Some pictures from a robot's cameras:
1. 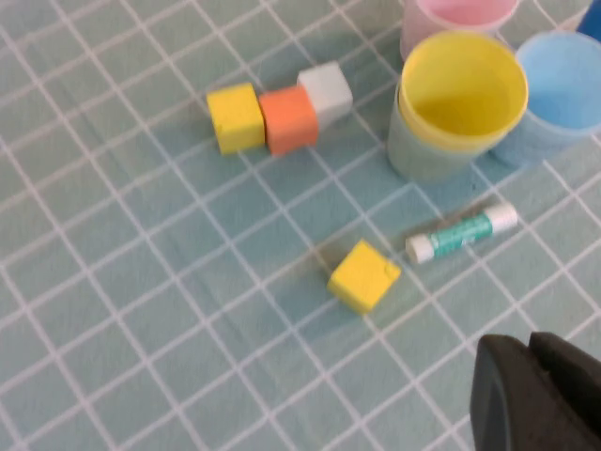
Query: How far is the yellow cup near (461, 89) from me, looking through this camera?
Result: 40.3 centimeters
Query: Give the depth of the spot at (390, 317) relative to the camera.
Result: 40.9 centimeters
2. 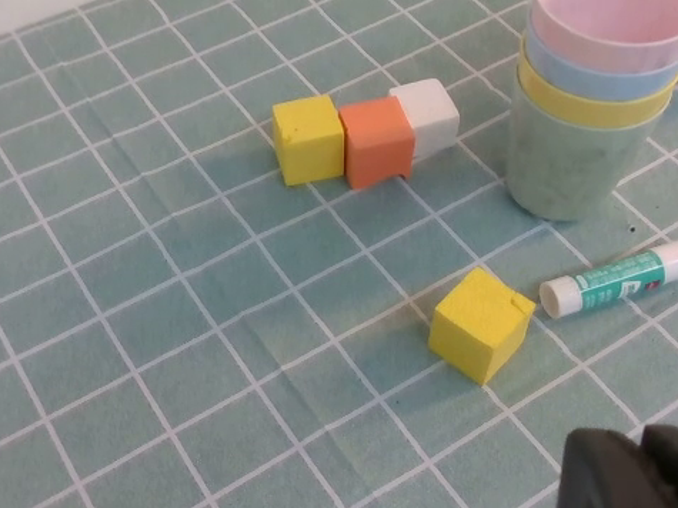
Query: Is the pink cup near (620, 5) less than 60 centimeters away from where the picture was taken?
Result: Yes
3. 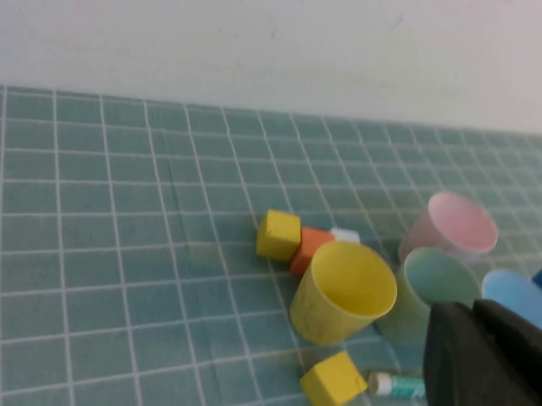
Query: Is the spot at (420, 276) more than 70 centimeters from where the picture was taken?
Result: No
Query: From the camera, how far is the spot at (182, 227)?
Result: 50.4 centimeters
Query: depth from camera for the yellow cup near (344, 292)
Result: 48.2 centimeters
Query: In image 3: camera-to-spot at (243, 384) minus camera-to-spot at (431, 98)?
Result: -31.0 centimeters
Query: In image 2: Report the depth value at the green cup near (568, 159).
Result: 44.0 centimeters
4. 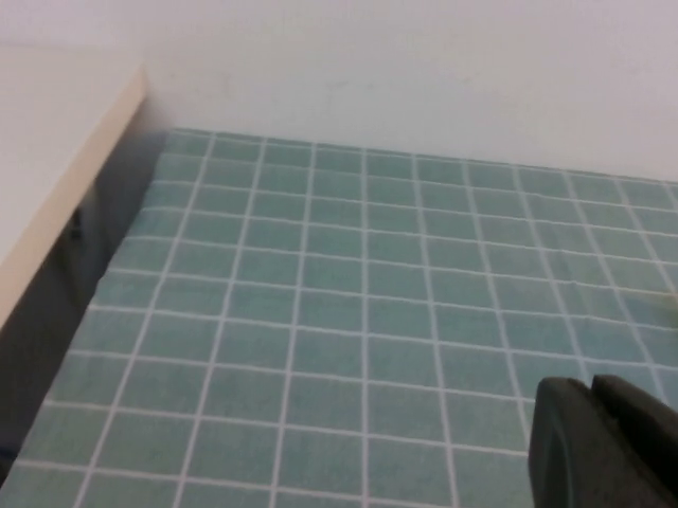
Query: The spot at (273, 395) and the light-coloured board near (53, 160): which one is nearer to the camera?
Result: The spot at (273, 395)
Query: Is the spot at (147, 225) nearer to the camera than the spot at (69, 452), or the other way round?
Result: The spot at (69, 452)
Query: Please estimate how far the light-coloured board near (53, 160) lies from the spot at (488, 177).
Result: 36.7 centimeters
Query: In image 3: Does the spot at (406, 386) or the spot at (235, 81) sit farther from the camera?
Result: The spot at (235, 81)
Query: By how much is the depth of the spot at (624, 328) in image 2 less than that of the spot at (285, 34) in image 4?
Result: 10.5 centimeters
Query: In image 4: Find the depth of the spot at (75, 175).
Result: 45.6 centimeters
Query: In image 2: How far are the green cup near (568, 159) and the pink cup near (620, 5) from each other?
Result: 8.4 centimeters
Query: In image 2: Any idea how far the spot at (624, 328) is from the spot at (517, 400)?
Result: 7.3 centimeters
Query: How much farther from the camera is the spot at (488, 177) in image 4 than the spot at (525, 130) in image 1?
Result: 21.0 centimeters
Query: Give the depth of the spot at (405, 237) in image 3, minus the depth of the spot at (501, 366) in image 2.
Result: 13.3 centimeters
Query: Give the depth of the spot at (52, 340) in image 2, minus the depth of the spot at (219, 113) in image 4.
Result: -16.6 centimeters
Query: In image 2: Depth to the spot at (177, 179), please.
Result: 51.2 centimeters
